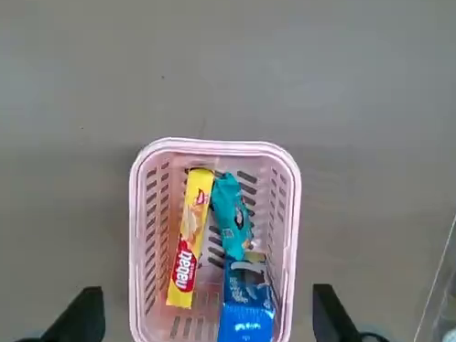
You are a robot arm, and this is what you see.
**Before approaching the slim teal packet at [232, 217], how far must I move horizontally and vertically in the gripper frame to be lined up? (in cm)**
0.9 centimeters right, 6.6 centimeters down.

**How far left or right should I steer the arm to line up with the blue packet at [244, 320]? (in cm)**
2.2 centimeters right.

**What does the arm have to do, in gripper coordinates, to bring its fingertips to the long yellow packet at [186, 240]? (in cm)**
5.3 centimeters left, 8.6 centimeters down, 31.4 centimeters forward.

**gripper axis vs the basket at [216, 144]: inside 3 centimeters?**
No.

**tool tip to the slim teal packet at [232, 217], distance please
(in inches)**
14.4 inches.

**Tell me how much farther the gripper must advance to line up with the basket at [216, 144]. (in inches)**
10.1 inches.

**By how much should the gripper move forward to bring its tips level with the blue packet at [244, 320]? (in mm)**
231 millimeters.

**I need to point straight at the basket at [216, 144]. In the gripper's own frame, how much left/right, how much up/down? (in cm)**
0.9 centimeters left, 4.8 centimeters up.

